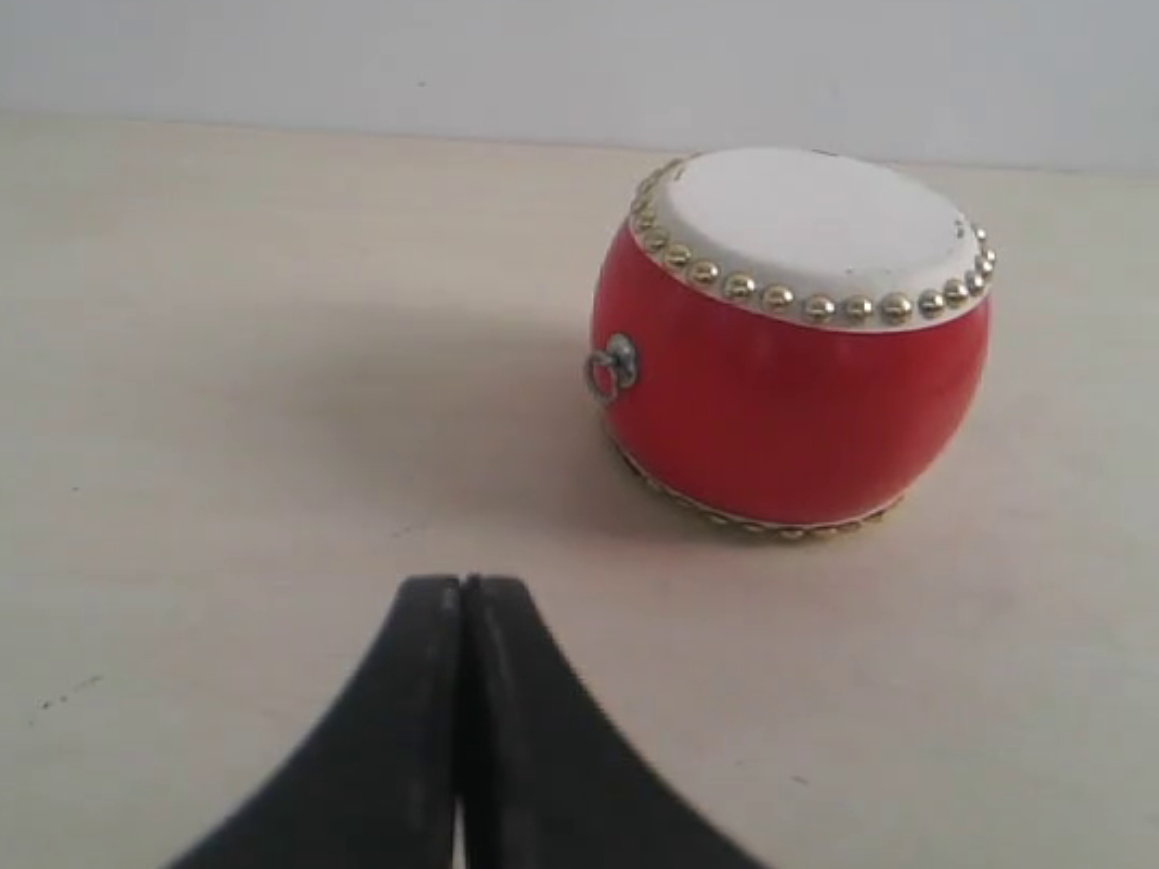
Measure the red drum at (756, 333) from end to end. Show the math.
Physical size ≈ 13.1 cm
Endpoints: (597, 293), (975, 388)
Size in pixels = sqrt((975 - 597)^2 + (388 - 293)^2) = 390 px
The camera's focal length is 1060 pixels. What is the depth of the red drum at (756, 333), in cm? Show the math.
Distance from the camera = focal length * physical size / size in pixels = 1060 * 13.1 / 390 = 35.6 cm
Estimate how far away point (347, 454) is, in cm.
42.1
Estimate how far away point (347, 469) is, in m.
0.414
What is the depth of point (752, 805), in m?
0.304
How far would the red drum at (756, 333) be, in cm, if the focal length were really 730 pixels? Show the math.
Distance from the camera = focal length * physical size / size in pixels = 730 * 13.1 / 390 = 24.5 cm
